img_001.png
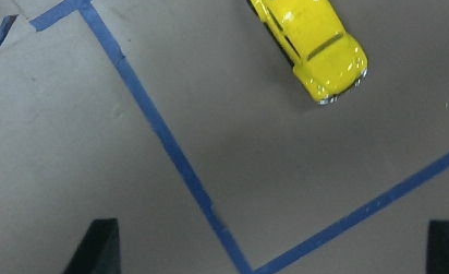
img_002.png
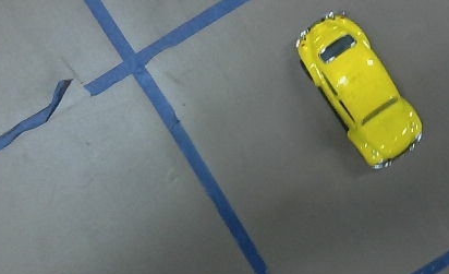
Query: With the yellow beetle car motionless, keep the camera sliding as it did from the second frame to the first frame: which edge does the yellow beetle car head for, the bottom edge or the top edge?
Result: The top edge.
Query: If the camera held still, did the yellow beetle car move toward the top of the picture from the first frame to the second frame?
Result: No.
